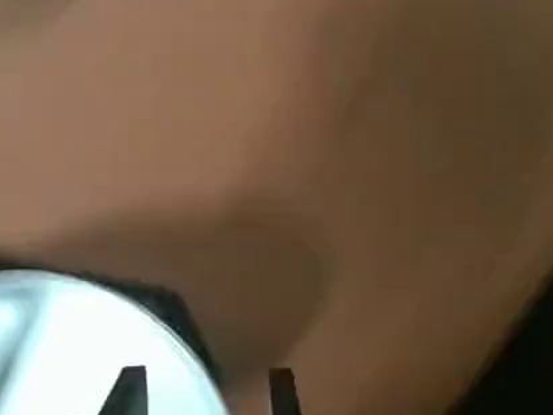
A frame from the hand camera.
Work out whether point (x=131, y=373) or point (x=422, y=66) is the more distant one.

Point (x=422, y=66)

What's the camera's distance to point (x=217, y=331) in centimetres?

~36.5 cm

Which one's nearer, point (x=106, y=414) or point (x=326, y=198)?

Point (x=106, y=414)

Is it more than 10 cm from the camera to point (x=303, y=88)? Write 1 for yes and 0 for no.

1

